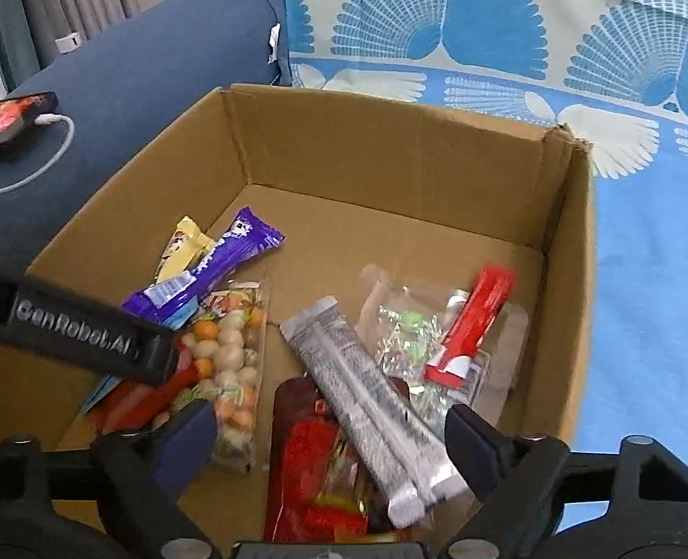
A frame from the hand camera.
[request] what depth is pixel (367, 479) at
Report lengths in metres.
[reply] 0.220 m.
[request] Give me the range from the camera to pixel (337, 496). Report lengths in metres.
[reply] 0.221 m.
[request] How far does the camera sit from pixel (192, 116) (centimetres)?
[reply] 34.3 cm.
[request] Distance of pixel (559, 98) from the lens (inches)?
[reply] 20.8 in.
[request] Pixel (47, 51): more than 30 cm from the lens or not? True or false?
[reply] True.
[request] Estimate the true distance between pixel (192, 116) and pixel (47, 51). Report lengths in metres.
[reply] 0.598 m.
